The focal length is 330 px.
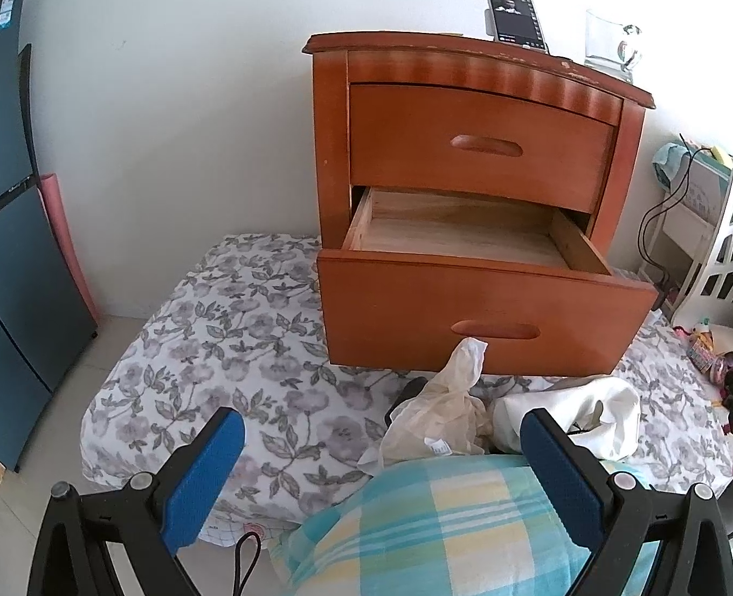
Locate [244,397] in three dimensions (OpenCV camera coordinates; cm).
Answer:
(-18.6, 14.8, 46.1)

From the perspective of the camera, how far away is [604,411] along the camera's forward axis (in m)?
0.276

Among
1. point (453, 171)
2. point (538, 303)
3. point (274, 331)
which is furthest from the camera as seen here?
point (274, 331)

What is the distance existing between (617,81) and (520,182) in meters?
0.222

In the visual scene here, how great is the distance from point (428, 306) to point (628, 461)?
0.400 m

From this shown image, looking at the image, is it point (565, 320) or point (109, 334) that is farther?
point (109, 334)

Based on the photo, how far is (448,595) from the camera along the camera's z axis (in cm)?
12.2

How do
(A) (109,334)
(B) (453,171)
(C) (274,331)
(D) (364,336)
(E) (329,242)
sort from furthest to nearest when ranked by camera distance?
(A) (109,334) > (C) (274,331) > (E) (329,242) > (B) (453,171) > (D) (364,336)

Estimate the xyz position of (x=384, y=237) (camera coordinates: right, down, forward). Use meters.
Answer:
(0.027, -0.095, 0.512)

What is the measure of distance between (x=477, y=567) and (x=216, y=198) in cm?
99.2

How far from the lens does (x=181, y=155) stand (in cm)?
79.8

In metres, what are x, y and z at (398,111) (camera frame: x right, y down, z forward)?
(0.039, -0.242, 0.381)

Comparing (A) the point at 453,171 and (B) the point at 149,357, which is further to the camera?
(B) the point at 149,357

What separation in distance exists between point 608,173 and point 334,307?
432 mm

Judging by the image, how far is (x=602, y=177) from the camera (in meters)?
0.375

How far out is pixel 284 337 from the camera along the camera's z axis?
0.571m

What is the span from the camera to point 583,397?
28.2 cm

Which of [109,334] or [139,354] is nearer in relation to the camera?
[139,354]

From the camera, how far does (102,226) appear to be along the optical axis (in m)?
0.958

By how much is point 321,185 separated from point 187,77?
66.4 cm

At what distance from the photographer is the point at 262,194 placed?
0.849 meters

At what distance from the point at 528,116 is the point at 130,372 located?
0.759m

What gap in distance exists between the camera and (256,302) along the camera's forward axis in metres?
0.656
